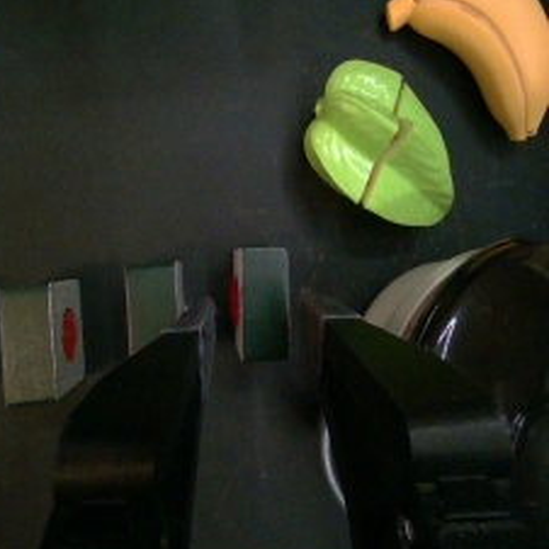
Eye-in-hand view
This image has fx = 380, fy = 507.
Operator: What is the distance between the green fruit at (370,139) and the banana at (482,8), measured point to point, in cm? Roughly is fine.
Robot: It comes to 9 centimetres.
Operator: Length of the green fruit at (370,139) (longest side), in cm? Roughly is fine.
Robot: Estimated 7 centimetres.
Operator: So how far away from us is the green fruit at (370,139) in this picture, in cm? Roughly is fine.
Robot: 17 centimetres or so.
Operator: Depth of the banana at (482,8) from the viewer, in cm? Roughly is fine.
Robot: It's roughly 19 centimetres from the lens.
